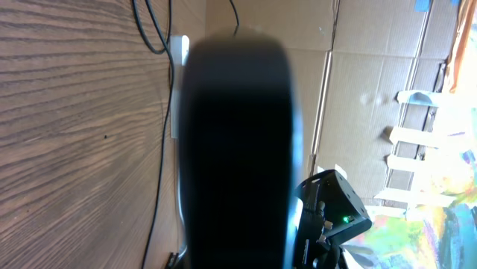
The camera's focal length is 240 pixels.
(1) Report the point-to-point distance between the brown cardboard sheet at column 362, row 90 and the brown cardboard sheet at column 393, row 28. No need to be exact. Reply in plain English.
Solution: Estimated: 23 cm.
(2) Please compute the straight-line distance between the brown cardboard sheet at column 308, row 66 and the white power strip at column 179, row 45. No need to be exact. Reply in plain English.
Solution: 56 cm or so.
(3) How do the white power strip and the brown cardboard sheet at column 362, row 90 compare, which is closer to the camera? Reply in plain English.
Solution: Going with the white power strip.
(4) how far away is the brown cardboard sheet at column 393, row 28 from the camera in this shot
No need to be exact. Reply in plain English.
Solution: 84 cm or so.
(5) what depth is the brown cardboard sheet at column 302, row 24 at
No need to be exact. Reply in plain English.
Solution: Roughly 84 cm from the viewpoint.
